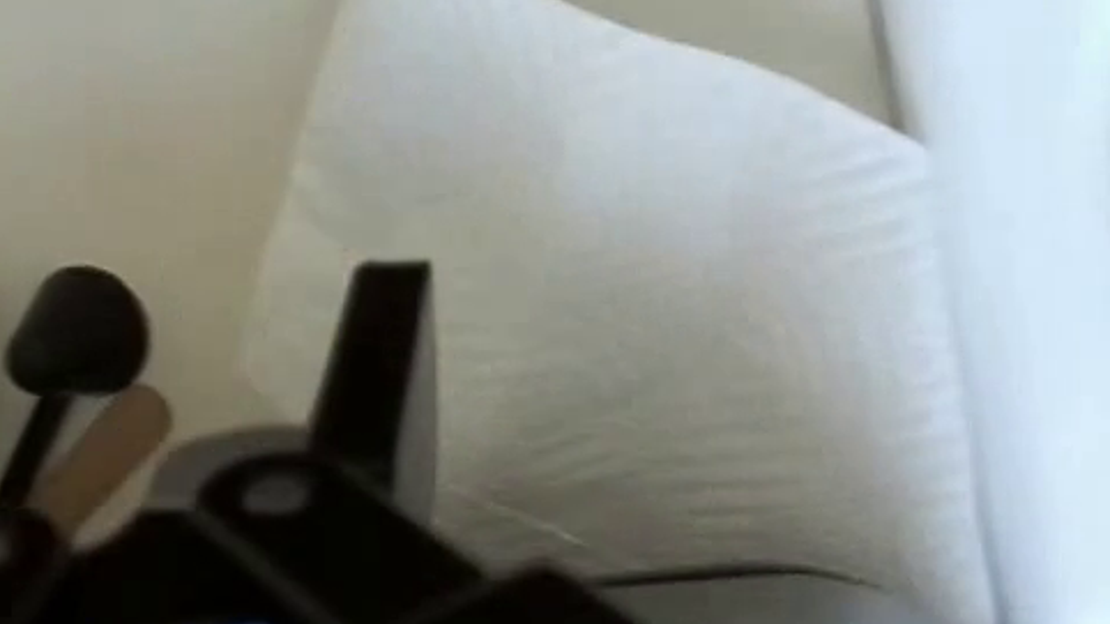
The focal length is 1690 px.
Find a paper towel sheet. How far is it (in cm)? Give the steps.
Location: (662, 215)
Edge pixels: (322, 72), (984, 562)
Size in pixels = √((984 − 322)² + (562 − 72)²) = 824 px
Real size ≈ 18.5 cm
Distance from the camera = focal length × real size / size in pixels = 1690 × 18.5 / 824 = 37.9 cm
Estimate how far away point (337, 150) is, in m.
0.391
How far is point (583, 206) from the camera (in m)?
0.368
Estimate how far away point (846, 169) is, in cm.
36.0
